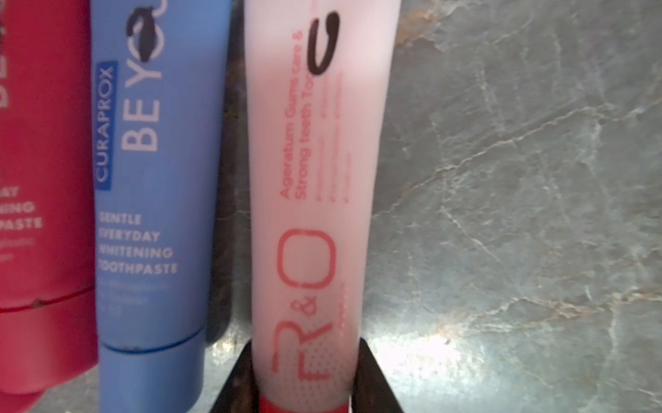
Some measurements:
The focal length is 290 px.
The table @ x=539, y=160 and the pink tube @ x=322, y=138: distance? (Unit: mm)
~77 mm
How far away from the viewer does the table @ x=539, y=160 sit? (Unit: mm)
~102 mm
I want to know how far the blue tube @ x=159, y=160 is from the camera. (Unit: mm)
~69 mm
